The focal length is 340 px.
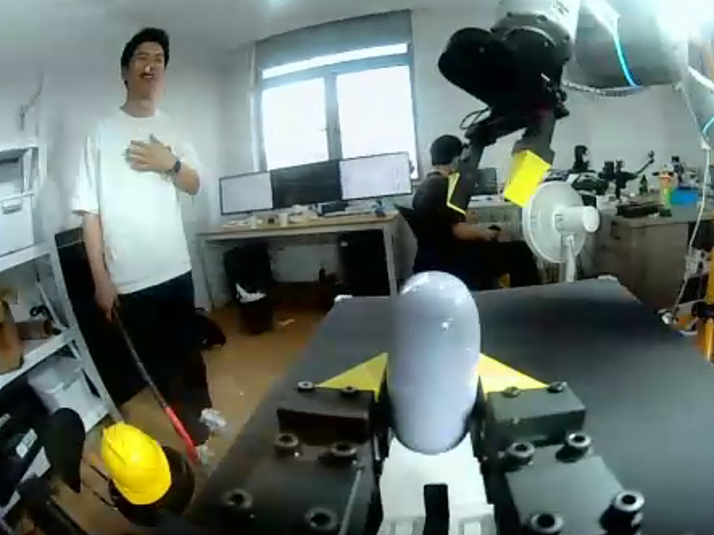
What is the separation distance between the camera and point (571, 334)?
487 mm

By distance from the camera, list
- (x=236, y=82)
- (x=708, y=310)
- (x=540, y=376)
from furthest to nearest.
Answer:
(x=236, y=82), (x=708, y=310), (x=540, y=376)

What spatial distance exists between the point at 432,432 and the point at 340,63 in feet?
11.001

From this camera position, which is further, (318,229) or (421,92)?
(421,92)

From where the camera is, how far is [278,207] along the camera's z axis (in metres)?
2.810

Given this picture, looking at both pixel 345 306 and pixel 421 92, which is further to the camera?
pixel 421 92

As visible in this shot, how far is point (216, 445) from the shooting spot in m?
1.313

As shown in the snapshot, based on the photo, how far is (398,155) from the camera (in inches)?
98.75

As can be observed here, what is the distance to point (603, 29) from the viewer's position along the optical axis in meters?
0.242

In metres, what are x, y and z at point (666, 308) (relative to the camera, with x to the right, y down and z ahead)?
(1.497, 0.266, 1.154)

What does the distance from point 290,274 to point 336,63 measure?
80.96 inches

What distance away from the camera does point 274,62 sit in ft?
9.381

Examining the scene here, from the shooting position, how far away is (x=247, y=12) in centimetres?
217.7

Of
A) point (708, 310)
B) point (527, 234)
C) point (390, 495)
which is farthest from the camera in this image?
point (527, 234)

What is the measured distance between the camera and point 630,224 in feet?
3.802

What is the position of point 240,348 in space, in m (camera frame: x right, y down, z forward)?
(-0.820, 0.568, 2.223)

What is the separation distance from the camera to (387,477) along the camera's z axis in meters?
0.305

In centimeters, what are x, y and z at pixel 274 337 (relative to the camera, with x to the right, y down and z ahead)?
(-59.8, 50.2, 235.2)

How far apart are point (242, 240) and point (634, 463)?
10.459ft

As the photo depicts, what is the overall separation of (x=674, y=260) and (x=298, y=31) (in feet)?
11.576

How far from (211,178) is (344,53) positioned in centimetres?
168.8

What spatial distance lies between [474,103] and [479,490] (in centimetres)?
287.1

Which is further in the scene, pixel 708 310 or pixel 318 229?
pixel 318 229
